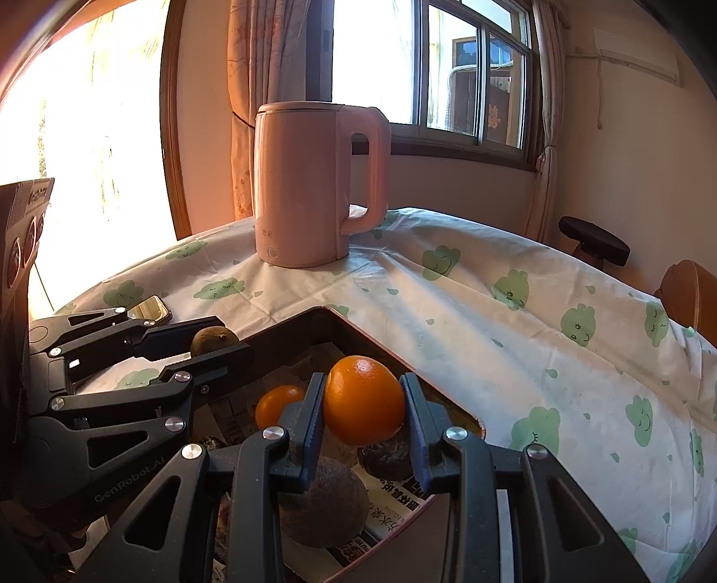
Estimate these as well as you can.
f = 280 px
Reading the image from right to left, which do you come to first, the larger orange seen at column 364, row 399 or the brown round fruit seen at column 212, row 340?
the larger orange
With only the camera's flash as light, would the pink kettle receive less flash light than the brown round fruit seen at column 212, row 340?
yes
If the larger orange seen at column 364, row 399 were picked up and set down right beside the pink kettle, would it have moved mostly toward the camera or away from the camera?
away from the camera
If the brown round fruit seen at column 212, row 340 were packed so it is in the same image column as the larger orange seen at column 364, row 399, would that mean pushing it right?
yes
